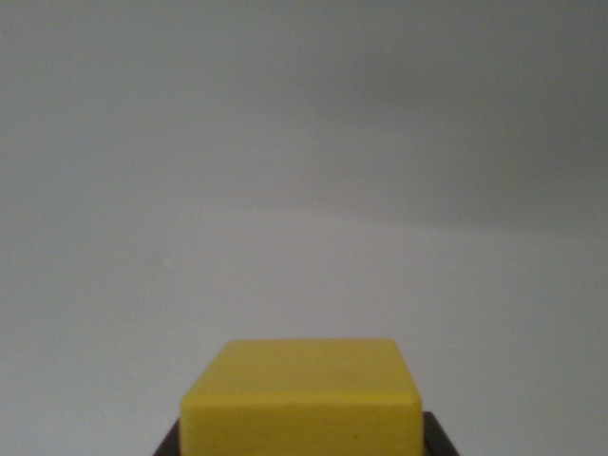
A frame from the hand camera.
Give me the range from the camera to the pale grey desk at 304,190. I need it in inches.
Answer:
11.5
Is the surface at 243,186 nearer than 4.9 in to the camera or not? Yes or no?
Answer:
No
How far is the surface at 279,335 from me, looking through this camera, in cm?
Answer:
29.6
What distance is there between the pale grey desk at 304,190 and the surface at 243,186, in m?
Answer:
0.031
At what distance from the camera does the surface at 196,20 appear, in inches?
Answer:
11.5
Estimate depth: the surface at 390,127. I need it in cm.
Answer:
28.6
